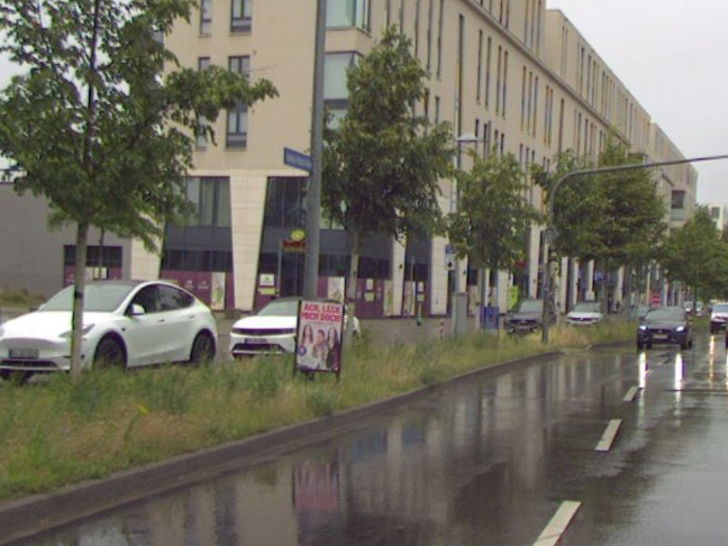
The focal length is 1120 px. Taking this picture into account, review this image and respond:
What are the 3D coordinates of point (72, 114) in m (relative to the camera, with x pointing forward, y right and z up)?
(12.75, -3.32, 1.73)

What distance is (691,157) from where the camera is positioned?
3358 cm

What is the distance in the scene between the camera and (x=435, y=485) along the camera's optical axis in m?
8.42

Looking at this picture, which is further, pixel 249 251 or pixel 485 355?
pixel 249 251

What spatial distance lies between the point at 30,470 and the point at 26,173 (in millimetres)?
6141

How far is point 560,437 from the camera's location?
126 ft

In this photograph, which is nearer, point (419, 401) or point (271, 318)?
point (419, 401)

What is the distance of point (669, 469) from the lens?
9.63 m

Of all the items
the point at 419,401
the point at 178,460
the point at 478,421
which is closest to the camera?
the point at 178,460

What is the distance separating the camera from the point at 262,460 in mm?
10066

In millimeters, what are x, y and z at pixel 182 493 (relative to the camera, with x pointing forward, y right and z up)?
(9286, -1520, -1779)

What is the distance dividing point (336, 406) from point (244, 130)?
4586 centimetres

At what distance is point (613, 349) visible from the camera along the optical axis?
136 ft

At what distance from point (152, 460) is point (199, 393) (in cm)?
343

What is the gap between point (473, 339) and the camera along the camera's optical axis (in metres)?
28.1

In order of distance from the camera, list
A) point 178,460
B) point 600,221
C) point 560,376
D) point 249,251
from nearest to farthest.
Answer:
1. point 178,460
2. point 560,376
3. point 600,221
4. point 249,251

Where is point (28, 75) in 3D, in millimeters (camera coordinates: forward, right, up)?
(12785, -3835, 2159)

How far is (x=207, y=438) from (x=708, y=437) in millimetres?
5577

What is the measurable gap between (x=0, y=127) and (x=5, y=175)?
2.07 ft

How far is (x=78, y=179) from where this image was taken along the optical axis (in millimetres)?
12791

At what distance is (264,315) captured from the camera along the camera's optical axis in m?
24.9

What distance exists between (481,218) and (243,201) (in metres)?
29.6

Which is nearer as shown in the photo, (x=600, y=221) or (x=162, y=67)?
(x=162, y=67)
